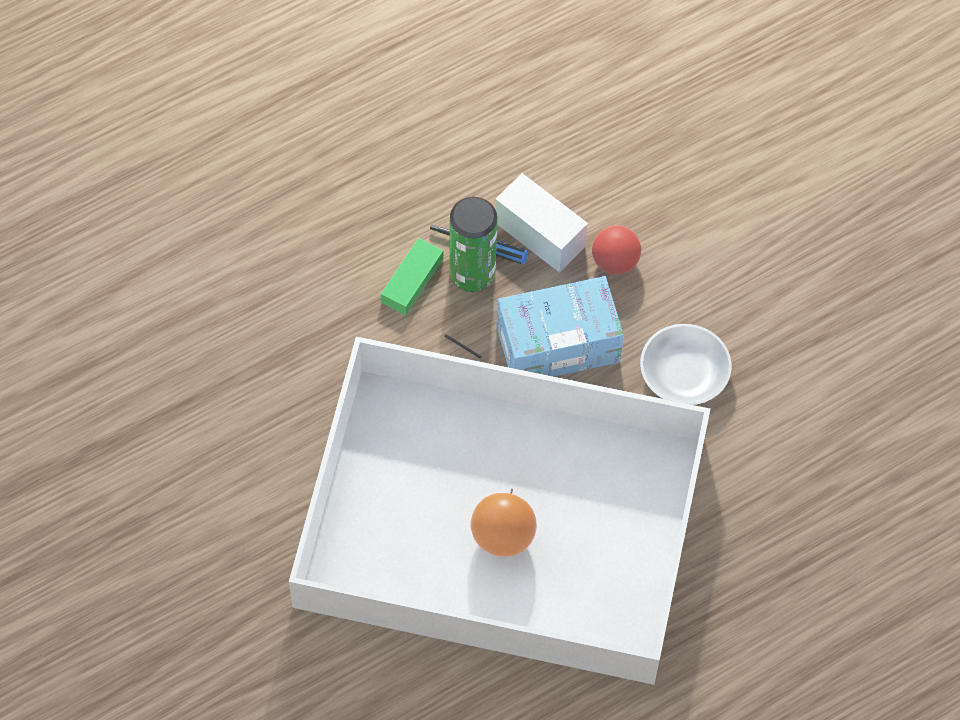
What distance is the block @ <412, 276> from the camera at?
About 3.02 metres
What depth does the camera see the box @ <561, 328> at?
About 2.94 metres
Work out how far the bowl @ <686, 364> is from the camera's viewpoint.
About 3.00 metres
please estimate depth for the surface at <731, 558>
About 2.89 metres
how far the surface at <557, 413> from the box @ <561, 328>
About 0.10 metres
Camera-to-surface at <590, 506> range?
About 2.92 metres
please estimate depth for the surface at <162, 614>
About 2.86 metres
